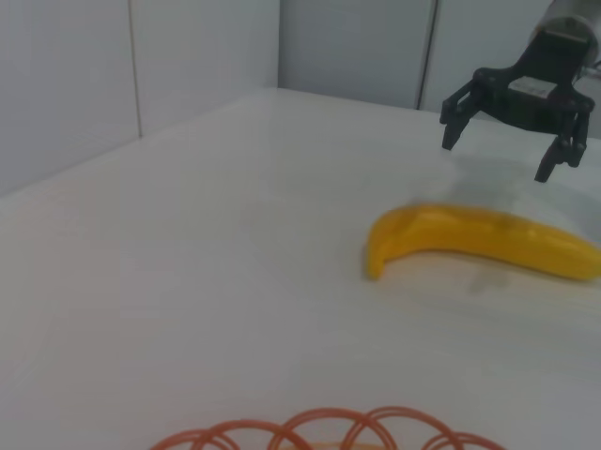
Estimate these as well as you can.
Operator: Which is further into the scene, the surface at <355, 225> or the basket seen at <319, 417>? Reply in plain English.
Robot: In terms of distance to the camera, between the surface at <355, 225> and the basket seen at <319, 417> the larger belongs to the surface at <355, 225>.
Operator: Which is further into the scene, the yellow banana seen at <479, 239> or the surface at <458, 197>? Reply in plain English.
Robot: In terms of distance to the camera, between the yellow banana seen at <479, 239> and the surface at <458, 197> the larger belongs to the surface at <458, 197>.
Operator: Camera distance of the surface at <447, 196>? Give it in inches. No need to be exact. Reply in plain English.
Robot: The surface at <447, 196> has a depth from the camera of 22 in.
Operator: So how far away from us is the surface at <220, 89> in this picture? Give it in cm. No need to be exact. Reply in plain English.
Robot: The z-distance from the camera to the surface at <220, 89> is 79 cm.
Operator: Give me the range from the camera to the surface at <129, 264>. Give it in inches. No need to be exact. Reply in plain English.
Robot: The surface at <129, 264> appears at a camera distance of 17 in.
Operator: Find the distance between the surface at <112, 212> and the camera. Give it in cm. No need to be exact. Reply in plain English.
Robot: Relative to the camera, the surface at <112, 212> sits at a depth of 50 cm.
